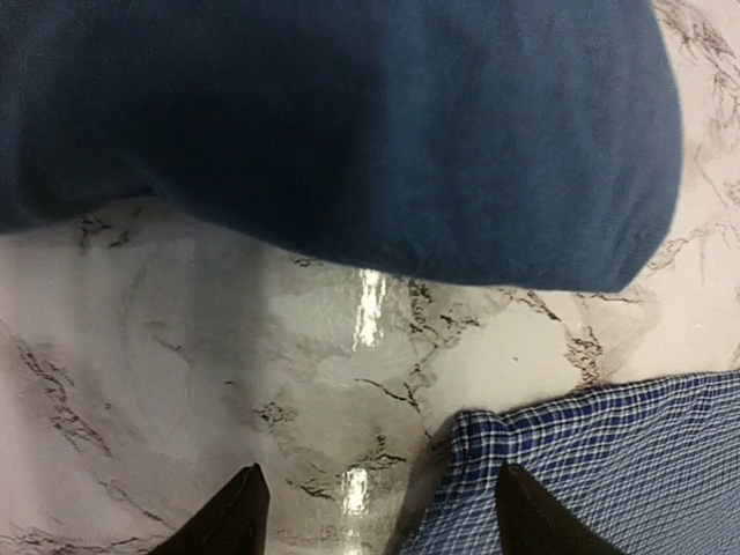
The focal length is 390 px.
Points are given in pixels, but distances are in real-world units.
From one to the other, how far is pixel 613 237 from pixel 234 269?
0.284ft

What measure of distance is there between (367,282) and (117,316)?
0.069 m

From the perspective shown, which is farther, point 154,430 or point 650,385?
point 650,385

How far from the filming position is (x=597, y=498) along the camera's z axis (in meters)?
0.133

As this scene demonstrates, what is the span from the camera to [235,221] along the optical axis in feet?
0.160

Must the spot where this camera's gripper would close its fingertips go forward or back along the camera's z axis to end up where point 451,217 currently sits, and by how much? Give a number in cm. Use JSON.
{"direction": "back", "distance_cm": 4.0}

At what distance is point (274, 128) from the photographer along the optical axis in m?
0.039

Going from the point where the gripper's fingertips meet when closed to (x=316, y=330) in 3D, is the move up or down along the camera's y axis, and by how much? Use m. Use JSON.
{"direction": "up", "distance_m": 0.041}

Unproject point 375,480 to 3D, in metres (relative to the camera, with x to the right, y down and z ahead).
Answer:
(-0.001, 0.060, 0.109)

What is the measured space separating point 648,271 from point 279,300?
13.4 centimetres

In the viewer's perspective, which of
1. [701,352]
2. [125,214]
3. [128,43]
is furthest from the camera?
[701,352]

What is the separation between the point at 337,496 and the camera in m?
0.107

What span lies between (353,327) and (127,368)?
0.211 feet

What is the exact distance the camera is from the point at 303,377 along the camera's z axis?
10.2 cm

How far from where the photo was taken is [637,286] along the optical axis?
12.6cm

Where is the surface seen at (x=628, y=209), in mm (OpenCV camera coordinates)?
(46, -14, 60)

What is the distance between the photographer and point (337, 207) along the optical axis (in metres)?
0.048

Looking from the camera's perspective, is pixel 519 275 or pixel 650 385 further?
pixel 650 385

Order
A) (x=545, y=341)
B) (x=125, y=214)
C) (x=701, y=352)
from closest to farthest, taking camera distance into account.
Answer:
1. (x=125, y=214)
2. (x=545, y=341)
3. (x=701, y=352)

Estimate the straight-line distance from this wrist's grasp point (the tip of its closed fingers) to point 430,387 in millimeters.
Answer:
32

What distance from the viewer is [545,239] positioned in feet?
0.192

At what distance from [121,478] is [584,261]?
0.443 ft

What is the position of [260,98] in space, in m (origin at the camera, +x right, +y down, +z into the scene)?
(-0.012, -0.020, 0.037)

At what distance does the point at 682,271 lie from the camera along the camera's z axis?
0.434 ft

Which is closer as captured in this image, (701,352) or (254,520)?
(254,520)

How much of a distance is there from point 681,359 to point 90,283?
22.4 cm

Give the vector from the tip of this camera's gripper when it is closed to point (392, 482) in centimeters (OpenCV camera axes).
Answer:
(0.4, 0.8, 1.8)
